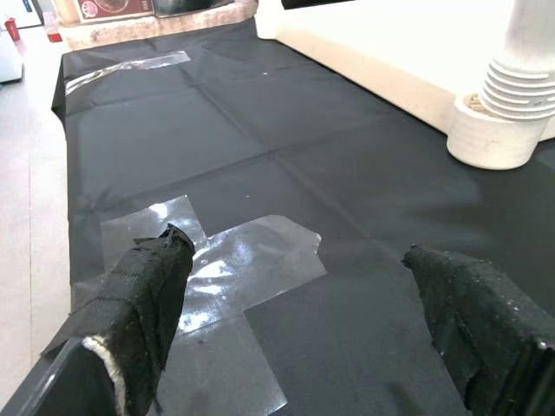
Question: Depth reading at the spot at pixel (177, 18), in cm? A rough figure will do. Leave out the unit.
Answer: 92

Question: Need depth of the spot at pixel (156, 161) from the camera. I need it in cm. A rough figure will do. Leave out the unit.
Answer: 28

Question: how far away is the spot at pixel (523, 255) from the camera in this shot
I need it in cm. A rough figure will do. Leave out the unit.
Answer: 19

